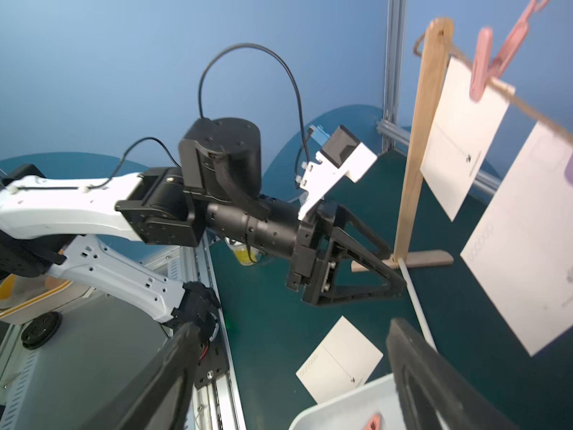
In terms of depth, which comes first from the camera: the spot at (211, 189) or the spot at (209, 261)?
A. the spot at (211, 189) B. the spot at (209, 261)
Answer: A.
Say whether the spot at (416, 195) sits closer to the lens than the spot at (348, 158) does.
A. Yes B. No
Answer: B.
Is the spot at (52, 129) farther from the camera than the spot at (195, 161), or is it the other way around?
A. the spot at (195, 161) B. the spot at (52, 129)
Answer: B.
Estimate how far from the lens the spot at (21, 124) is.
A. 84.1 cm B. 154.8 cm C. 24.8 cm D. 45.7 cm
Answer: D.
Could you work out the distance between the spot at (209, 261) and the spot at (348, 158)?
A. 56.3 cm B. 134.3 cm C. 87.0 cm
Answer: A.
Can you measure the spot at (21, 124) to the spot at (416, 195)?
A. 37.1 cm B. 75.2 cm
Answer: B.
